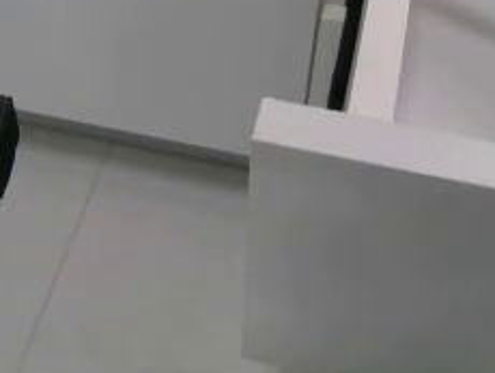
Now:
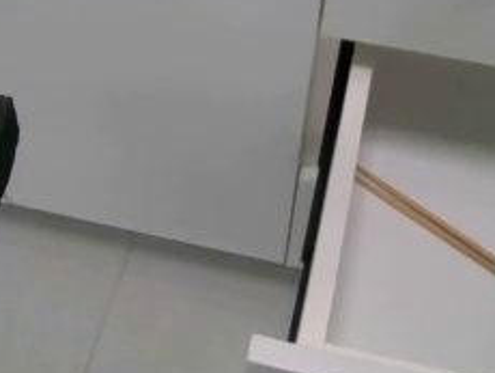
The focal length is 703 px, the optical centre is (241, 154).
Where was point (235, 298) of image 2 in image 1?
[236, 226]
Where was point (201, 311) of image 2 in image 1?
[192, 241]
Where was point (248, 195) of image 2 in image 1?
[253, 51]
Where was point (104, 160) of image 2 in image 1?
[62, 9]
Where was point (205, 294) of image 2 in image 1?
[198, 221]
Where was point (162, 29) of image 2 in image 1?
out of view
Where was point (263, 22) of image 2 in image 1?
out of view
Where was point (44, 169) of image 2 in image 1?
out of view
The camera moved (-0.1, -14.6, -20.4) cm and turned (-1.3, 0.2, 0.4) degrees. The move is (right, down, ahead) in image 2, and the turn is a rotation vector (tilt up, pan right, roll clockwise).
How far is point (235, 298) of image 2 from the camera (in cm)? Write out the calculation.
Same point in image 1: (236, 226)
Lens distortion: small
With the camera's turn undone = (236, 226) rotated by (1.3, -0.2, -0.4) degrees = (234, 210)
Parallax in y = 210 - 298 = -88 px
Pixels from centre = 210 - 154 = 56 px
Depth = (focal length × move down - pixels from centre × move ahead) / parallax = (703 × (-14.6) - 56 × (-20.4)) / (-88) = (-10263.8 - (-1142.4)) / (-88) = -9121.4 / (-88) = 103.7 cm
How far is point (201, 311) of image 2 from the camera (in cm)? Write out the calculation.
Same point in image 1: (192, 241)
Lens distortion: small
With the camera's turn undone = (192, 241) rotated by (1.3, -0.2, -0.4) degrees = (190, 225)
Parallax in y = 225 - 311 = -86 px
Pixels from centre = 225 - 154 = 71 px
Depth = (focal length × move down - pixels from centre × move ahead) / parallax = (703 × (-14.6) - 71 × (-20.4)) / (-86) = (-10263.8 - (-1448.4)) / (-86) = -8815.4 / (-86) = 102.5 cm
